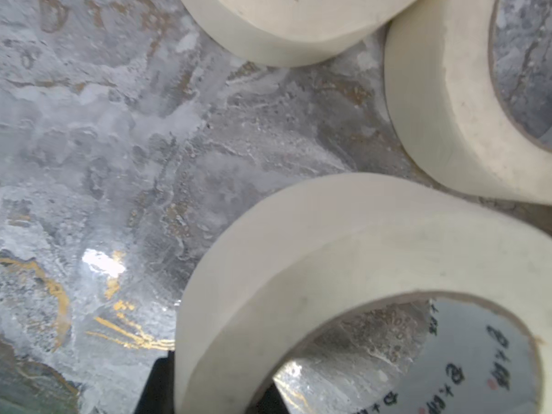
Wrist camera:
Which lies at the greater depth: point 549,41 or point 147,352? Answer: Point 549,41 is more distant.
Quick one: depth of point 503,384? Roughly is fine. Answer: 10cm from the camera.
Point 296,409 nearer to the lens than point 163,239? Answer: No
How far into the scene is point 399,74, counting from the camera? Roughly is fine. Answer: The camera is 15cm from point 399,74.
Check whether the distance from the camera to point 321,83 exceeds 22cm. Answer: No
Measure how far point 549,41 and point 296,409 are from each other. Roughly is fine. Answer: Somewhere around 21cm.
